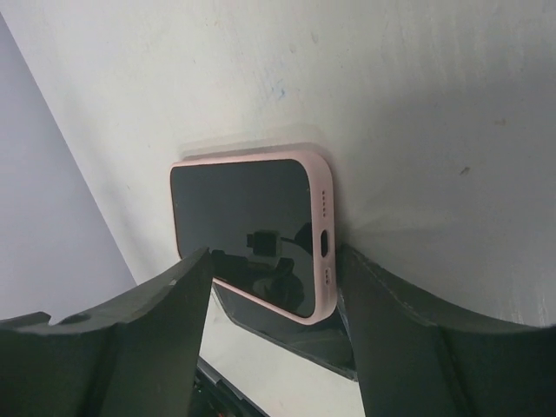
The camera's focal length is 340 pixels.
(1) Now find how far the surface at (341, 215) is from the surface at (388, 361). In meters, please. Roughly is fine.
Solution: 0.07 meters.
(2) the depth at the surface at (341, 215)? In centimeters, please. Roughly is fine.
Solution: 15 centimeters.
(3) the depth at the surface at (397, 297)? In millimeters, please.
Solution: 87 millimeters.
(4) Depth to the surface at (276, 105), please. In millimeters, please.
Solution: 150 millimeters.
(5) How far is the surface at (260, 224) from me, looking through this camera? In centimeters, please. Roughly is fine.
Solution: 17 centimeters.
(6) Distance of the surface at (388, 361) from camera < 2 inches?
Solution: No.
